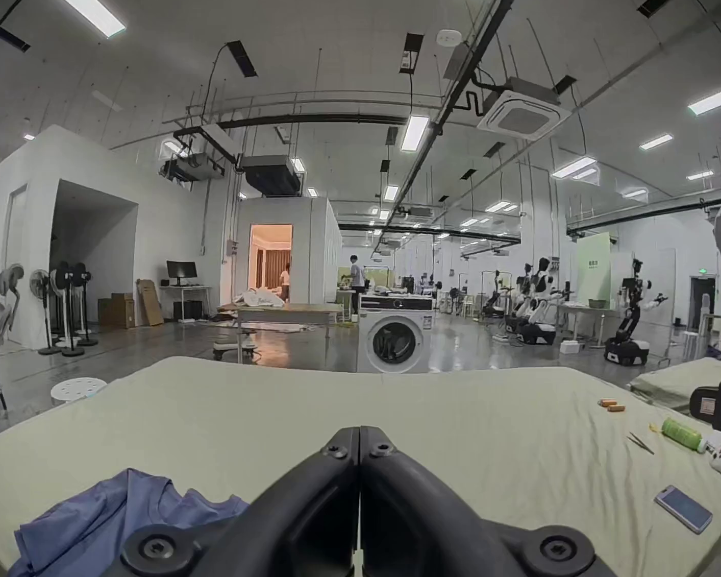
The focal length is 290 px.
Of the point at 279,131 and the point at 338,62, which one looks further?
the point at 279,131

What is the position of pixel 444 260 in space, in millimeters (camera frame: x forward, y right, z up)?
(8626, 2580, 867)

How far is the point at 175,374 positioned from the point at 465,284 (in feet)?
28.07

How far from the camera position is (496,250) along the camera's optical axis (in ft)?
28.28

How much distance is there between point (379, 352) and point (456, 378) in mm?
1249

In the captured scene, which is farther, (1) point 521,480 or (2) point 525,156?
(2) point 525,156

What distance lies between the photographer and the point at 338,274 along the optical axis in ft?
27.87

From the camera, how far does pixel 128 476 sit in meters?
0.32

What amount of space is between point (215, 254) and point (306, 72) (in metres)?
4.61

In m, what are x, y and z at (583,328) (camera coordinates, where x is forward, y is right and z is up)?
(4.972, 4.781, -0.795)

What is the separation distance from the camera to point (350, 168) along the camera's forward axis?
8901 mm

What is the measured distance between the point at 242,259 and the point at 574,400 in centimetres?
744.4

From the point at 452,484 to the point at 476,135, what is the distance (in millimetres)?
8661

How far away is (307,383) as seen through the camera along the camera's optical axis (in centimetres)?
102.1

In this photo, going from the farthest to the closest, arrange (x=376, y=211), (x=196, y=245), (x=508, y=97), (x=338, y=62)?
(x=376, y=211) > (x=196, y=245) > (x=338, y=62) > (x=508, y=97)

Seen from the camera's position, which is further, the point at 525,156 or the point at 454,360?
the point at 525,156

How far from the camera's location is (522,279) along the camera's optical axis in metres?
5.68

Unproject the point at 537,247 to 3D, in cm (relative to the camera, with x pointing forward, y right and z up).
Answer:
(644.8, 448.9, 107.5)

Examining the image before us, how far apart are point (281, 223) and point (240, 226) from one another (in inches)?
44.95

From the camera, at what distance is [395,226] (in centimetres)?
874.1

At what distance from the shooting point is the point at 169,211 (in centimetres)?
527.0

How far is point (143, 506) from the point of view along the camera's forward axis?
28.3 centimetres

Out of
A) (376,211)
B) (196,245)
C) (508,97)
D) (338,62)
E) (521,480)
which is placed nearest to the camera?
(521,480)
